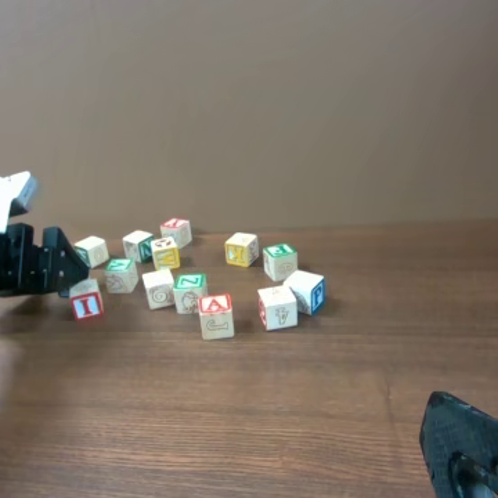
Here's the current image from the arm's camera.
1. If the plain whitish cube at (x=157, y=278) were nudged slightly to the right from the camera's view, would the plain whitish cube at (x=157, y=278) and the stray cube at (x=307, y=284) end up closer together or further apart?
Closer together
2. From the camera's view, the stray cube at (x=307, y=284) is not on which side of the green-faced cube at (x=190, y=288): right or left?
Left
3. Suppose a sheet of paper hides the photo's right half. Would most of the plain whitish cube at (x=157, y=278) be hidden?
No
